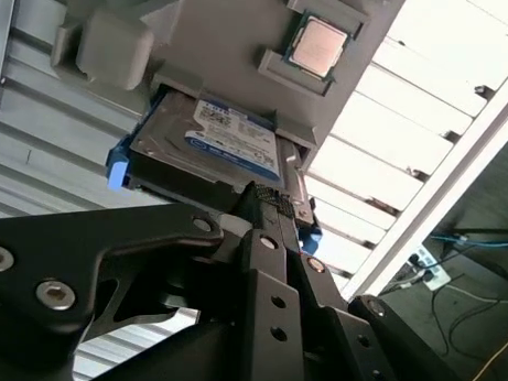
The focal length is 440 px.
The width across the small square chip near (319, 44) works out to 3.5cm.
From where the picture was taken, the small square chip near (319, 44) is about 30.7cm away.
